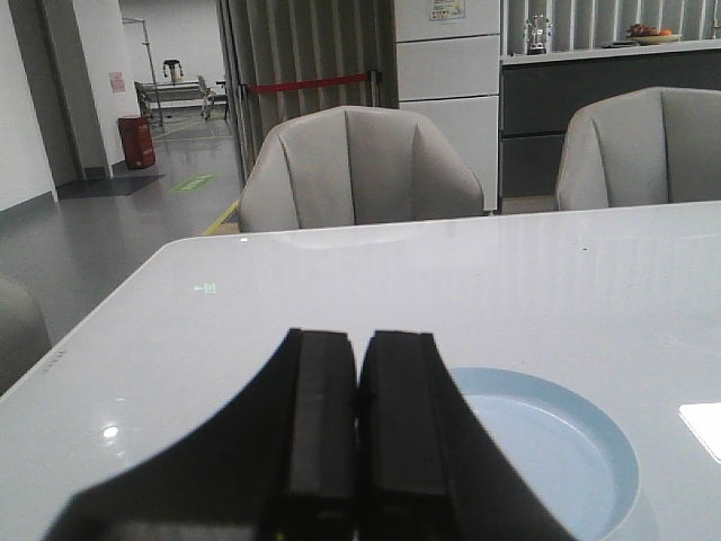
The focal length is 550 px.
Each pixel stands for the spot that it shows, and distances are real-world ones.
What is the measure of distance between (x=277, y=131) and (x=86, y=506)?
1.147 metres

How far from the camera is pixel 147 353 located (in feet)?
1.842

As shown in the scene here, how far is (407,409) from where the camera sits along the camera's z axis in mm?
89

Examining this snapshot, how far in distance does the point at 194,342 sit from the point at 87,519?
53.5 centimetres

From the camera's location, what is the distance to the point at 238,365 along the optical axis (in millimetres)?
523

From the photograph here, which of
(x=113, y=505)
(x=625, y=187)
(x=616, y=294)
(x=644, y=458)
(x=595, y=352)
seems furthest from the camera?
(x=625, y=187)

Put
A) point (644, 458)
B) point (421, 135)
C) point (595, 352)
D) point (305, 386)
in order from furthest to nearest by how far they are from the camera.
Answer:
point (421, 135), point (595, 352), point (644, 458), point (305, 386)

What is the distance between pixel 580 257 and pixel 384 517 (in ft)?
2.268

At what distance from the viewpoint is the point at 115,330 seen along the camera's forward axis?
615 mm

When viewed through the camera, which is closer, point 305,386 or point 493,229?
point 305,386

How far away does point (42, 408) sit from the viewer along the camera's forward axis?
1.580 ft

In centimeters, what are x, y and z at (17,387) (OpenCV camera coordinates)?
(-32.1, 13.2, 52.0)

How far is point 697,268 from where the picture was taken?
642mm

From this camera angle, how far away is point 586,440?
1.279 ft

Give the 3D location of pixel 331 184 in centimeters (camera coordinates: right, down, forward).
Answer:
(-6.3, -13.0, 117.0)

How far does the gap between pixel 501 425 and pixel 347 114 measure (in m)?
0.901

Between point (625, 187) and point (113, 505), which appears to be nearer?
point (113, 505)

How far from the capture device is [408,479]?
74 millimetres

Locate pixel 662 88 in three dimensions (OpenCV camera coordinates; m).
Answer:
(0.593, -0.309, 1.097)

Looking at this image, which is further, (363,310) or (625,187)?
(625,187)

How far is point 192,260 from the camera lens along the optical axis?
31.98 inches

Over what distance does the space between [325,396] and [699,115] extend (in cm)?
117.8

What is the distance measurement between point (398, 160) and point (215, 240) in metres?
0.441
